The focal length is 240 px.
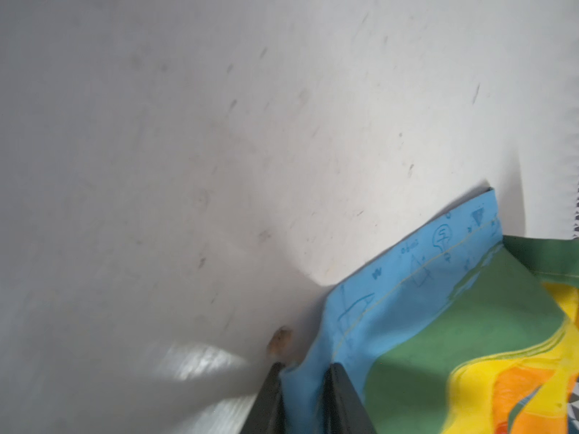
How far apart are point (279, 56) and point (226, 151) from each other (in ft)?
0.113

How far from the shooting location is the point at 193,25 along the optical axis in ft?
0.223

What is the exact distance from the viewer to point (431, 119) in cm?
13.7

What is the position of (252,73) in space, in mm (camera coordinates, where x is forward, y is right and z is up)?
(79, -11, 41)

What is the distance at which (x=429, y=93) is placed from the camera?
13.2 centimetres

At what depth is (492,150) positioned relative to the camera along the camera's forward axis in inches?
7.35

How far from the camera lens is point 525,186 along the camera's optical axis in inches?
9.67

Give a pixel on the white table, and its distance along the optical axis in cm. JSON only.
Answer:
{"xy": [153, 150], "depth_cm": 6.6}

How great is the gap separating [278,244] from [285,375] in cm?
4.0

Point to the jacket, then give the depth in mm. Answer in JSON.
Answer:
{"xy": [455, 338], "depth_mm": 127}

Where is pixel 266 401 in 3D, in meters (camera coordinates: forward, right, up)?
(0.066, -0.007, -0.049)

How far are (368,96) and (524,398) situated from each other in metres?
0.204

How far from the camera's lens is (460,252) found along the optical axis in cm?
15.5

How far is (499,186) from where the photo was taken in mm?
205

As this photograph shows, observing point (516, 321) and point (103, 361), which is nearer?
point (103, 361)

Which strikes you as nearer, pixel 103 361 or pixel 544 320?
pixel 103 361

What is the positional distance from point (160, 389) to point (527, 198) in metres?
0.355

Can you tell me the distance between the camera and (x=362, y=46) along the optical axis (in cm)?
10.2
